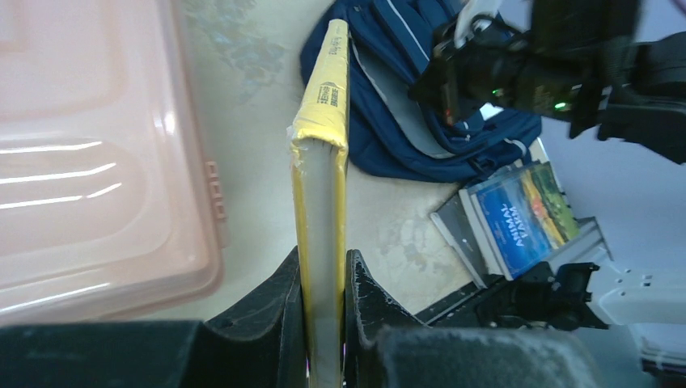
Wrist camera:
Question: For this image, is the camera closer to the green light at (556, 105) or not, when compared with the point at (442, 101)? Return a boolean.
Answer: true

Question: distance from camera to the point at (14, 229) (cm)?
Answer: 18.1 centimetres from the camera.

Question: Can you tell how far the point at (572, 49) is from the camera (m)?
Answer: Roughly 0.252 metres from the viewpoint.

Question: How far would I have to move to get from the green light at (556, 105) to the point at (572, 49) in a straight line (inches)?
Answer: About 1.8 inches, straight-line.

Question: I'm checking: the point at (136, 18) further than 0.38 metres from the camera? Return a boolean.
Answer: false

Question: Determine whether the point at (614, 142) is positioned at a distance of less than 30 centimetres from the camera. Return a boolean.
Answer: false

